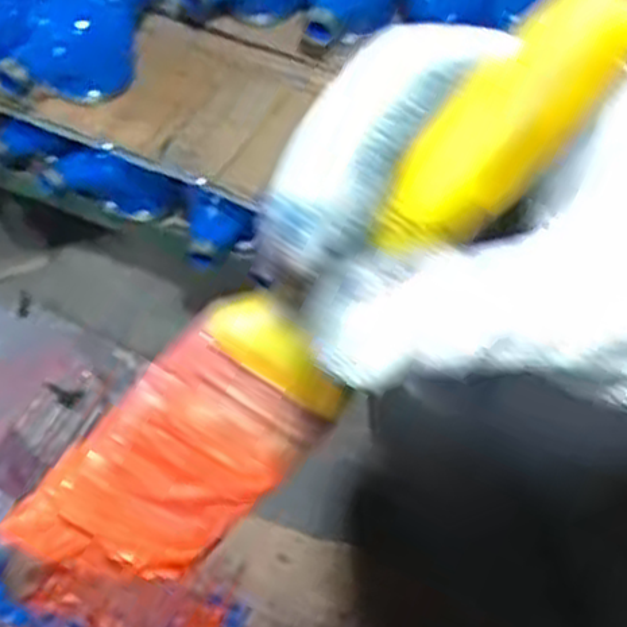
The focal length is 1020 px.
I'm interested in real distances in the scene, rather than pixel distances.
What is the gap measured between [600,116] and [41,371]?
0.526 metres

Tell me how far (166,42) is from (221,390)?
0.783 meters

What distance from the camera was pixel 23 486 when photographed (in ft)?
2.162

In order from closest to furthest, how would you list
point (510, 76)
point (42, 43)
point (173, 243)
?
point (510, 76) → point (42, 43) → point (173, 243)

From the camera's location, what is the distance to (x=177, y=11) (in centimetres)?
93.5

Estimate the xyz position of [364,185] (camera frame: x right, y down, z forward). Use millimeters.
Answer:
(9, -24, 186)

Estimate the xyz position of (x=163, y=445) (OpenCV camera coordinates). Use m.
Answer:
(-0.030, 0.026, 0.207)

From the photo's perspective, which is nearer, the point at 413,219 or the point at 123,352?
the point at 413,219

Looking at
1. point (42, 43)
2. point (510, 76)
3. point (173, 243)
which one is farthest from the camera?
point (173, 243)

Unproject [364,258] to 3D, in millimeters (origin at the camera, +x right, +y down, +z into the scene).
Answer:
(9, -10, 187)

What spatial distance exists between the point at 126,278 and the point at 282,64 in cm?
32.8

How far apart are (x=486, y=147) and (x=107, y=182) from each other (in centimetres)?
73.4

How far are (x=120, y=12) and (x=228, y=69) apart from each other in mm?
116

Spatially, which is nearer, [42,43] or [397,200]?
[397,200]

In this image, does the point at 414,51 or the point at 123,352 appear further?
the point at 123,352

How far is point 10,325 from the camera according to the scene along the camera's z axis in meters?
0.682

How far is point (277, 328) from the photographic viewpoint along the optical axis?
0.650 ft

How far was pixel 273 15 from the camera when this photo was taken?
36.18 inches

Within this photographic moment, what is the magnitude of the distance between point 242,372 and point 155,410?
19mm

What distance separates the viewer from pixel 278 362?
20.1cm

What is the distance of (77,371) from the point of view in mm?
676

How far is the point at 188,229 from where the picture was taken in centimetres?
91.8

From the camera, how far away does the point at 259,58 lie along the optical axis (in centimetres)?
91.7
